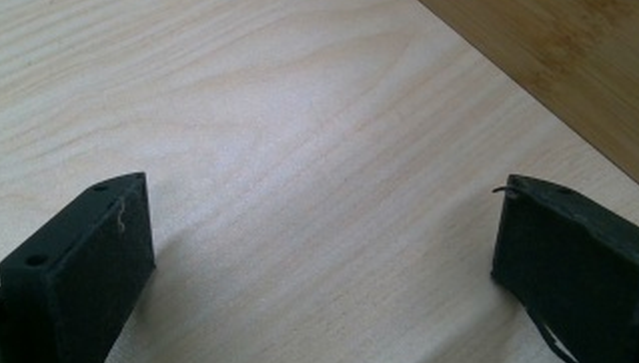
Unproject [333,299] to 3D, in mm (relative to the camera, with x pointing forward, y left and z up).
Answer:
(98, -3, -27)

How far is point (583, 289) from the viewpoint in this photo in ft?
0.236

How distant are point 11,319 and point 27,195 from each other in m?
0.059

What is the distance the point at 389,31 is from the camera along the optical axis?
13.8 cm

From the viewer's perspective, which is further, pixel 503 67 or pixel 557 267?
pixel 503 67

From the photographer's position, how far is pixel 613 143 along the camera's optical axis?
0.115 metres

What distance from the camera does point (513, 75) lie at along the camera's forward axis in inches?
5.09

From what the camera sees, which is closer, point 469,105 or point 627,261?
point 627,261

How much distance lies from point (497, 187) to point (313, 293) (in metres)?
0.055

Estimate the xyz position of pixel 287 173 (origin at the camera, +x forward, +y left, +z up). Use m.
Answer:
(0.112, 0.008, 0.002)

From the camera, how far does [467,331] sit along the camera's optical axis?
97mm

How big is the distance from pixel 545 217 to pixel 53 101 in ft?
0.414

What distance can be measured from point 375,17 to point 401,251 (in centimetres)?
7.8

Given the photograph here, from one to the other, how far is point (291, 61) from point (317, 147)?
31mm

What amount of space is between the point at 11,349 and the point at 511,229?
0.088 m

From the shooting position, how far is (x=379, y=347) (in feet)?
0.309

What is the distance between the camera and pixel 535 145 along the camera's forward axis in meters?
0.121

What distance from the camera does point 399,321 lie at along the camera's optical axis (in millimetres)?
97

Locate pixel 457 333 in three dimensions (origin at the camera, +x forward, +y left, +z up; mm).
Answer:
(97, -30, -33)

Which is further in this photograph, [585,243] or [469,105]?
[469,105]

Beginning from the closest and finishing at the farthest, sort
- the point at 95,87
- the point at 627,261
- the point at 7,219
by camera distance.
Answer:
1. the point at 627,261
2. the point at 7,219
3. the point at 95,87

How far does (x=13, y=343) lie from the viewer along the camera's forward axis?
5.9 centimetres

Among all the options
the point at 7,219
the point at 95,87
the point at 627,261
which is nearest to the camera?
the point at 627,261
